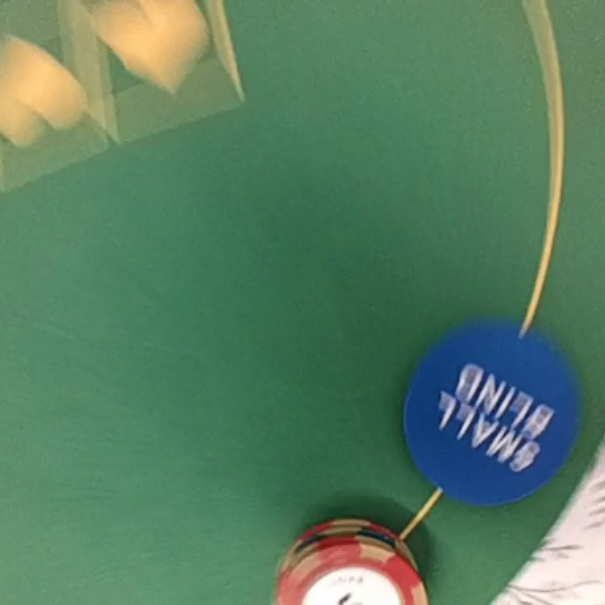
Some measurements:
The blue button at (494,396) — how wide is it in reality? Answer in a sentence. It's about 2.0 inches across.
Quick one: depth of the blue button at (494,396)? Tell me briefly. Roughly 5.5 inches from the viewpoint.
